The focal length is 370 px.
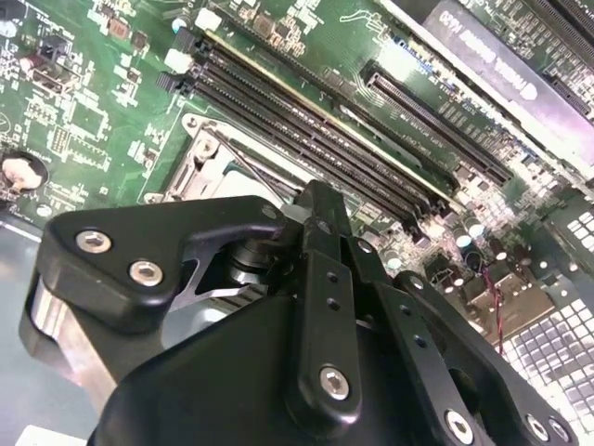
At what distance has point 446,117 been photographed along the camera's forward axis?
0.179m

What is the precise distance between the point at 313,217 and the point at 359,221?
100 millimetres

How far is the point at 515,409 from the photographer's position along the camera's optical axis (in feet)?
0.256

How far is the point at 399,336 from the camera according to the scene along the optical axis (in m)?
0.081

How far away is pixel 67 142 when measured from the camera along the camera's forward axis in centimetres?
19.7

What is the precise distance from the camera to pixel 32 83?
18.0 centimetres

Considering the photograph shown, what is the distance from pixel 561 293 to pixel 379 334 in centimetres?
17.0

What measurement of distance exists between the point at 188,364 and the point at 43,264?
0.034 meters

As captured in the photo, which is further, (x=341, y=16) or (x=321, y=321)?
(x=341, y=16)

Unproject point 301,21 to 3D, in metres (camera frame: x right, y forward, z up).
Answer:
(0.002, 0.158, 0.086)

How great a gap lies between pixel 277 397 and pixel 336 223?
76 mm

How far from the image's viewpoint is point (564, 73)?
16.5cm

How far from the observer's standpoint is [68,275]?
6.5cm

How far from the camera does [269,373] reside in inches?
2.64

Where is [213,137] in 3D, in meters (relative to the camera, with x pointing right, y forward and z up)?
(-0.042, 0.186, 0.042)

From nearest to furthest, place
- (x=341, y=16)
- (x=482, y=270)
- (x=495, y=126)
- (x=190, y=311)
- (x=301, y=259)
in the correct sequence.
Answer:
(x=301, y=259), (x=341, y=16), (x=495, y=126), (x=482, y=270), (x=190, y=311)

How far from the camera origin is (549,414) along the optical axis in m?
0.082

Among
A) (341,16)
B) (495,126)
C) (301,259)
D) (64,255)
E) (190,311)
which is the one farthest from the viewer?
(190,311)

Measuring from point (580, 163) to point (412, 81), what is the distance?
0.082 meters

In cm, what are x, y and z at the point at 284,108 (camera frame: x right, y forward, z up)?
(-0.5, 18.0, 5.5)

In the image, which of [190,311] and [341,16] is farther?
[190,311]

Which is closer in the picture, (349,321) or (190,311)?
(349,321)

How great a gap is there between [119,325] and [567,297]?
224 millimetres
